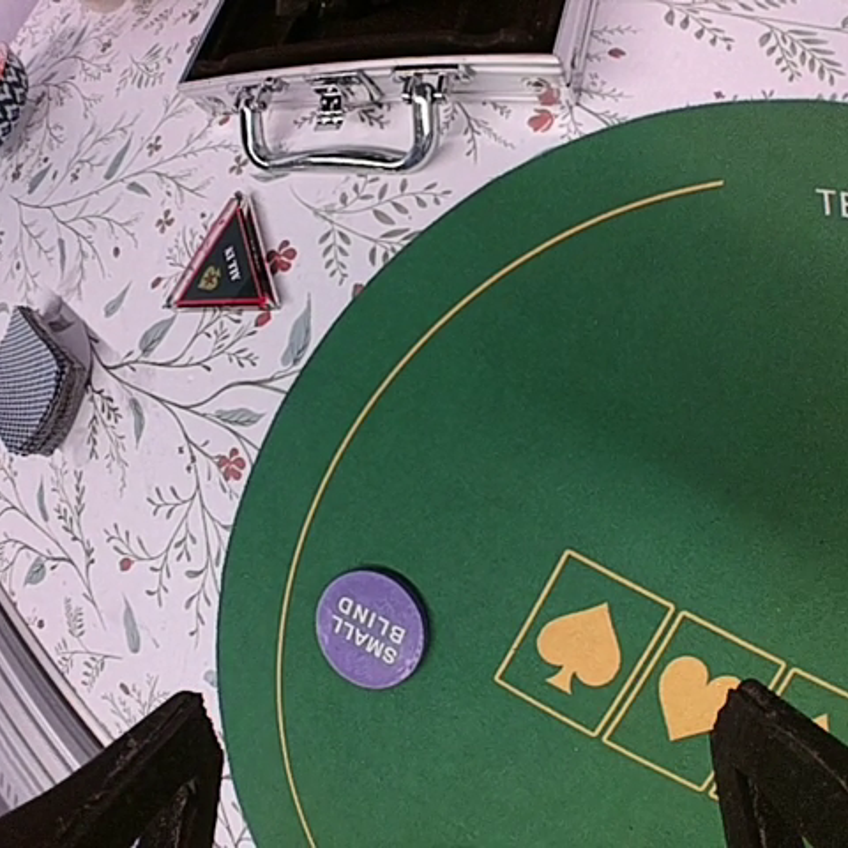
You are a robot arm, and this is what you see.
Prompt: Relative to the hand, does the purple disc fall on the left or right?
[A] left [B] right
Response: [A]

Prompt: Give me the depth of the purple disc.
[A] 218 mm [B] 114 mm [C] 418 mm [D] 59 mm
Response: [A]

